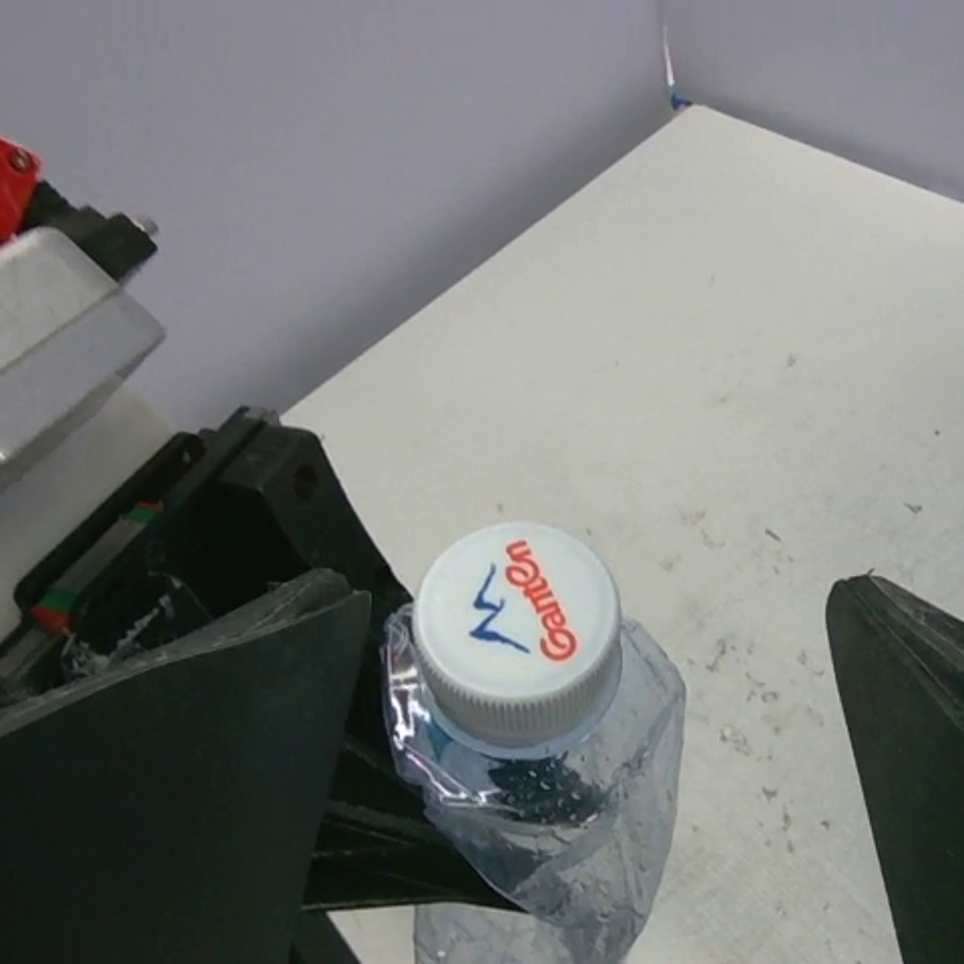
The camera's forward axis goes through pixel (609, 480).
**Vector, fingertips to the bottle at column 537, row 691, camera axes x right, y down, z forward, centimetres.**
(-0.7, 1.1, -2.9)

